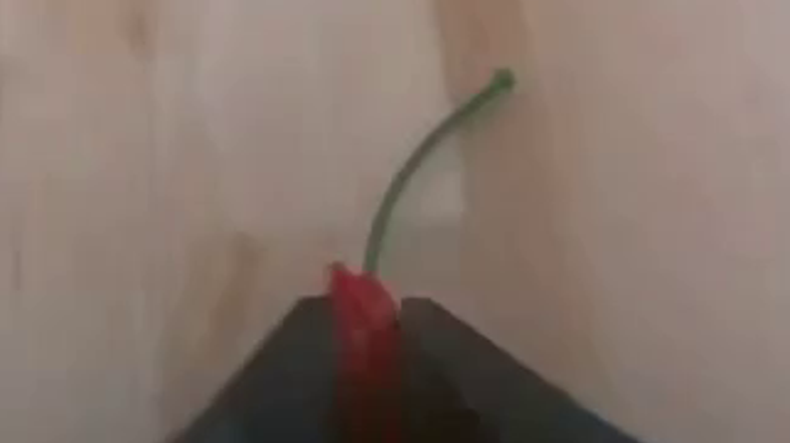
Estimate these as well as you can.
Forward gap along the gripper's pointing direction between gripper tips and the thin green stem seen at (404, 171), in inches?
I'd say 0.8 inches.
